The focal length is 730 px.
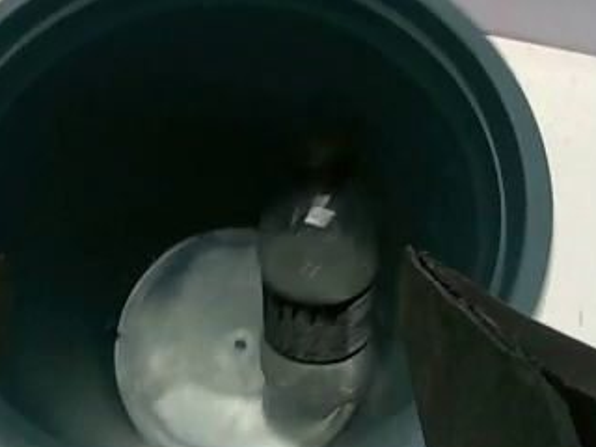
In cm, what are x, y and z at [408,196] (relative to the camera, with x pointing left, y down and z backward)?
(-4.9, -1.2, -33.2)

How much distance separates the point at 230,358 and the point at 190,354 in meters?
0.025

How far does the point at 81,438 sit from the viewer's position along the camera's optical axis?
283 mm

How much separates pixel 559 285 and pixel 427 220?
21.7 cm

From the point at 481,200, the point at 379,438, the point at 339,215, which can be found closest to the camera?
the point at 379,438

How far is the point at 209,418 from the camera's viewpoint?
450 millimetres

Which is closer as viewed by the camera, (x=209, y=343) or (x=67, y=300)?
(x=67, y=300)

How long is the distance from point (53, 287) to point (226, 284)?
0.142 metres

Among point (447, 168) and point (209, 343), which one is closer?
point (447, 168)

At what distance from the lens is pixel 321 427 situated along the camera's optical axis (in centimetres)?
44.7

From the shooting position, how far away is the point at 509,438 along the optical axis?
0.320ft

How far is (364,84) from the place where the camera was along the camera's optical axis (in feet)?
1.078

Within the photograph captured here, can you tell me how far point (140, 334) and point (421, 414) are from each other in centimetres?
35.4

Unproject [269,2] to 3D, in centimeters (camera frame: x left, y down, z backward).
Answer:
(1.3, -9.6, -31.2)

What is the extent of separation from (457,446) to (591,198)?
444mm

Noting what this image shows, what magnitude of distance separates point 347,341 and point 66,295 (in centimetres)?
15.2

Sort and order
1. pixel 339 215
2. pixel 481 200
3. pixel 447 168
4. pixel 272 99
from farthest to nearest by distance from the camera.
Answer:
pixel 272 99 → pixel 339 215 → pixel 447 168 → pixel 481 200

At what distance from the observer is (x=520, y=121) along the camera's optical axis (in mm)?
255

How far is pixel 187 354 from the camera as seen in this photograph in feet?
1.522

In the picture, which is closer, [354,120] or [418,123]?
[418,123]

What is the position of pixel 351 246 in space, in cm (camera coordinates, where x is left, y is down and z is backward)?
(-2.3, 1.0, -32.4)

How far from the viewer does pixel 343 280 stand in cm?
32.5

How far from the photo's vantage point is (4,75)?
28.3cm
